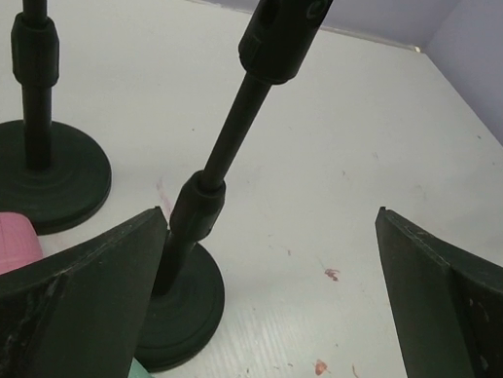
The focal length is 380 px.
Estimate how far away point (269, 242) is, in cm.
37.8
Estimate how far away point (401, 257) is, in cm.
11.8
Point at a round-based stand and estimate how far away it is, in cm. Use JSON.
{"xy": [182, 319], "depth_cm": 28.0}
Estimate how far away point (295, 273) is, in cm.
36.9
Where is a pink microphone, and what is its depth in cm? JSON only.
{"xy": [5, 241], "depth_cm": 24.0}
